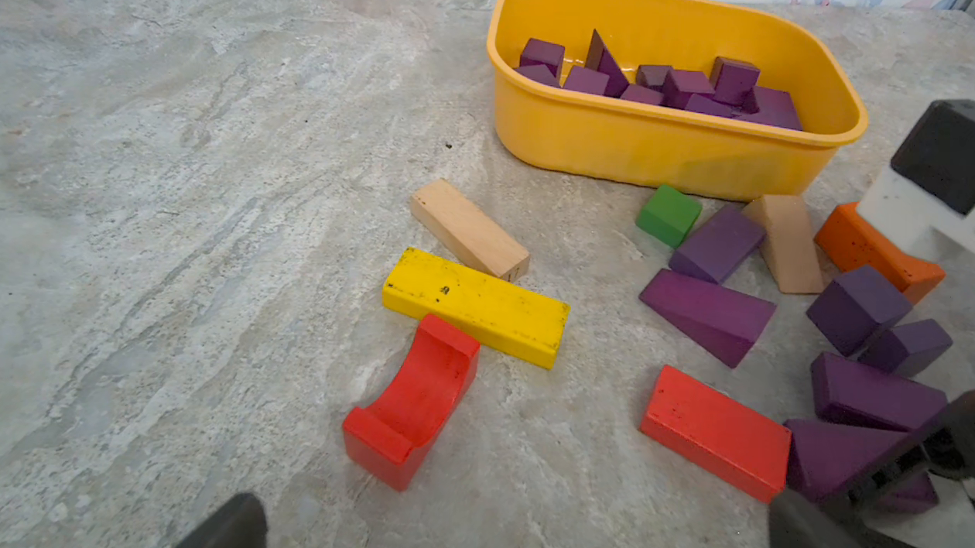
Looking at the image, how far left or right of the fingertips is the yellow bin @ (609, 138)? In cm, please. Right: 6 cm.
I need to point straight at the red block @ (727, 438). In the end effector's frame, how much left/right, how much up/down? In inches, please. Right: 4 in, down: 4 in.
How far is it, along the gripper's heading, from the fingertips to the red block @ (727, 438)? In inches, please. 4 in.
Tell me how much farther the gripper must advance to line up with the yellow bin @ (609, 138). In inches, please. 10 in.
